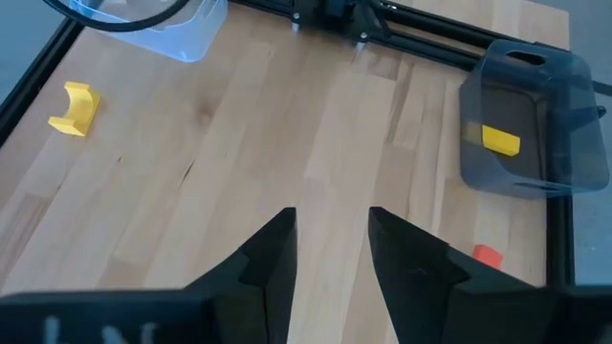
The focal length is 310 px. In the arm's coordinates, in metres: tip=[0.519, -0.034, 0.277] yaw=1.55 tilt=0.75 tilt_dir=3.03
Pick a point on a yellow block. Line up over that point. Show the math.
Yellow block: at (76, 107)
Spot straight below the gripper: (295, 275)
Gap right in the image ≈ -0.292 m
Gap up in the image ≈ 0.201 m
Image right, in the arm's axes = (cos(yaw), sin(yaw)) = (cos(1.55), sin(1.55)) = (0.021, 1.000)
Image up, in the arm's axes = (-sin(yaw), cos(yaw)) = (-1.000, 0.021)
Move = gap right * image right + gap up * image up = -0.292 * (0.021, 1.000) + 0.201 * (-1.000, 0.021) = (-0.207, -0.288) m
Target = tip + move = (0.519, -0.034) + (-0.207, -0.288) = (0.312, -0.322) m
Distance to move = sqrt((-0.207)^2 + (-0.288)^2) = 0.355 m
Lined up to begin with (within 0.02 m)? 0.355 >= 0.02, so no
